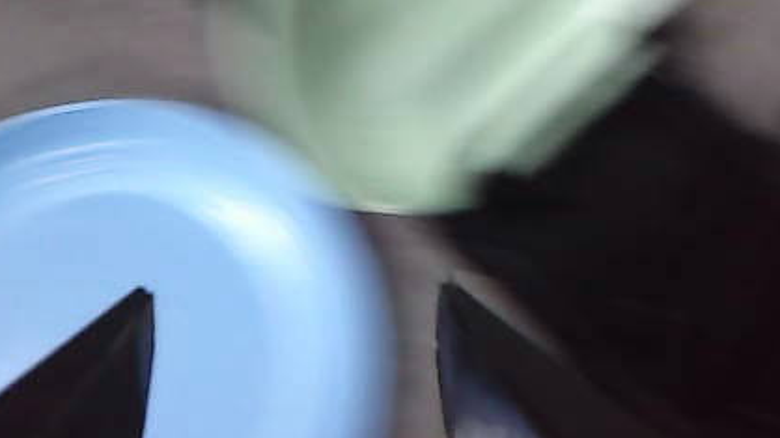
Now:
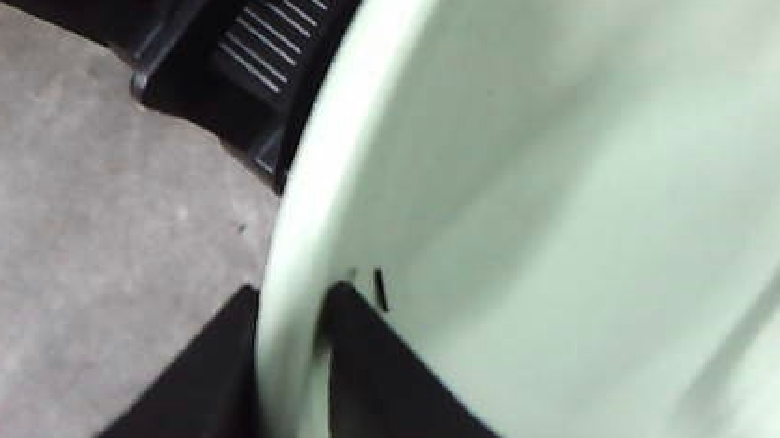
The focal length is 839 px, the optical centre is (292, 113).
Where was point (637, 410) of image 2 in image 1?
[396, 65]
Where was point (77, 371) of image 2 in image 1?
out of view
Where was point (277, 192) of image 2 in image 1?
out of view
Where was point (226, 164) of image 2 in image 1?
out of view
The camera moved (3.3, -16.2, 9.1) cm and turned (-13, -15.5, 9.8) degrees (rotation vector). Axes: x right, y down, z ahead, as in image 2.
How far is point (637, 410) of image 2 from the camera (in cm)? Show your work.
Match in image 1: (396, 65)
Lens distortion: small
With the camera's turn undone = (396, 65) rotated by (13, 15.5, -9.8) degrees = (622, -184)
Shift in y = -184 − 410 = -594 px
Pixels from centre = -184 − 113 = -297 px
Depth = (focal length × move down − pixels from centre × move ahead) ÷ shift = (839 × (-16.2) − (-297) × 9.1) ÷ (-594) = (-13591.8 − (-2702.7)) ÷ (-594) = -10889.1 ÷ (-594) = 18.3 cm
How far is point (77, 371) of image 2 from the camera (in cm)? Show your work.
Match in image 1: out of view, so can't triangulate
Estimated depth ≈ 27.5 cm
